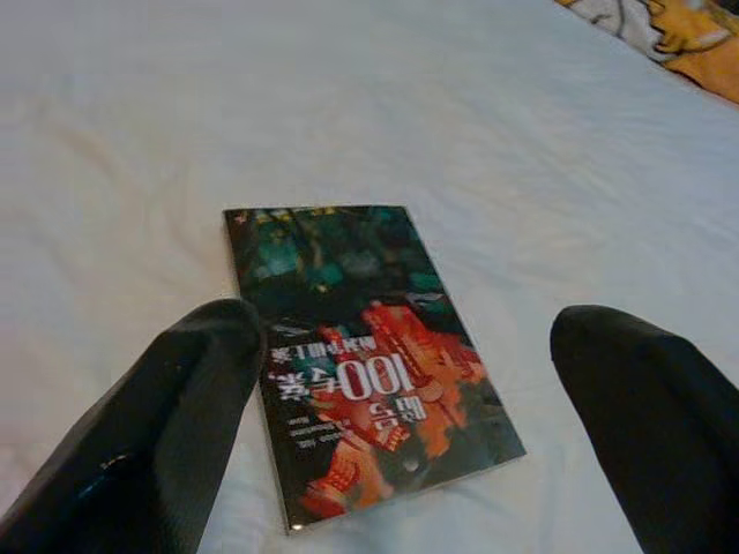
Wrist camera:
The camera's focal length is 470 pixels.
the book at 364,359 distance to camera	28 centimetres.
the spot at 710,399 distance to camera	6 centimetres.
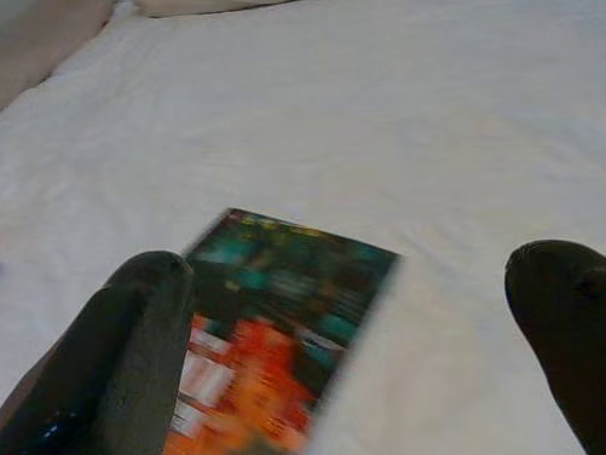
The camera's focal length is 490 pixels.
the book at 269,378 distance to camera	27 centimetres.
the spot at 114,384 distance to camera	6 centimetres.
